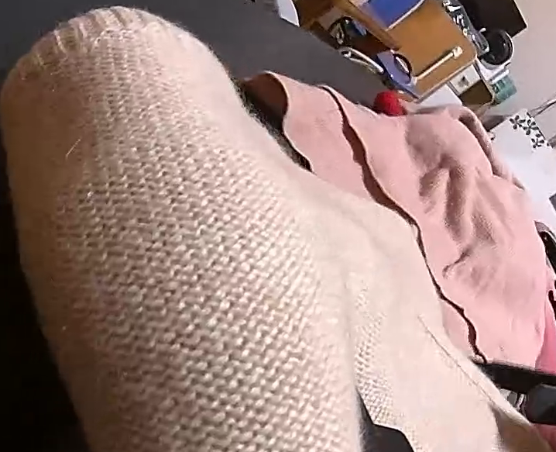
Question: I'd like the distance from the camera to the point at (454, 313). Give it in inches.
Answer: approx. 15.9 in

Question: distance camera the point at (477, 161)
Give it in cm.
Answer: approx. 57.6 cm

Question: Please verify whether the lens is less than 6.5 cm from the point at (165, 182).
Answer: no

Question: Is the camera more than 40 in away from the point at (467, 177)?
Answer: no

